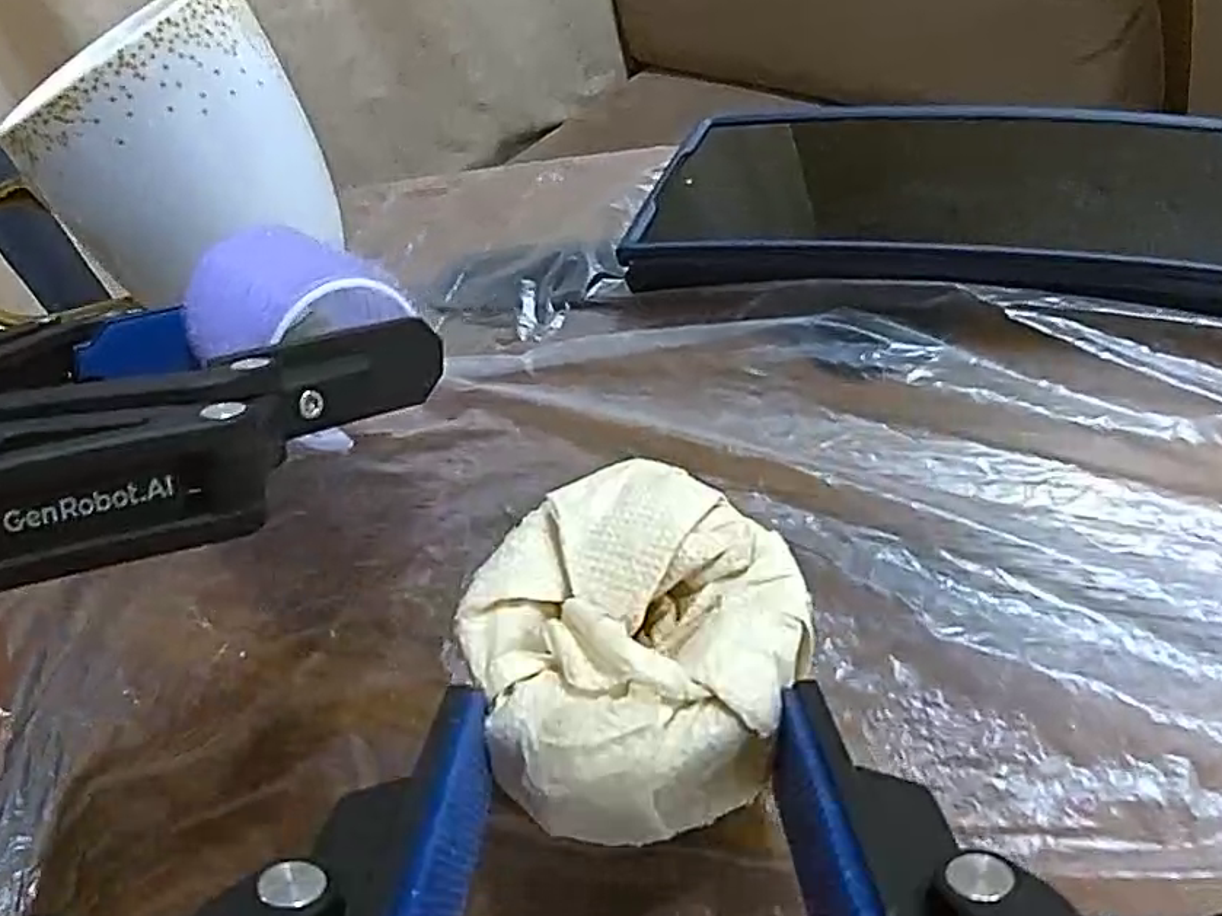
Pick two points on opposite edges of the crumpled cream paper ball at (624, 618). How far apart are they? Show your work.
Real span ≈ 5.4 cm
Edges: (570, 481), (707, 826)
Span in the image = √((707 - 570)² + (826 - 481)²) = 371 px
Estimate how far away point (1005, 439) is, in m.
0.163
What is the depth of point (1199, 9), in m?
0.684
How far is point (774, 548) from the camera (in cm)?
13.0
